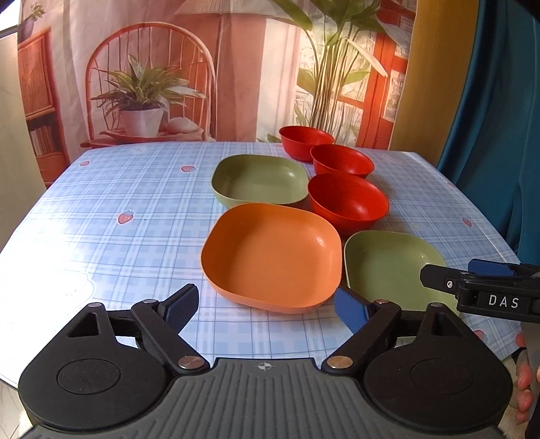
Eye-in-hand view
Operator: What would you say the width of the orange plate is?
A. 0.09 m B. 0.23 m C. 0.39 m D. 0.14 m
Robot: D
Operator: Which is closer: the orange plate, the table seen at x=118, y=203?
A. the table B. the orange plate
Robot: B
Operator: Give the 3D distance separating the orange plate seen at x=273, y=253 and the table.
A. 0.25 m B. 0.16 m
Robot: A
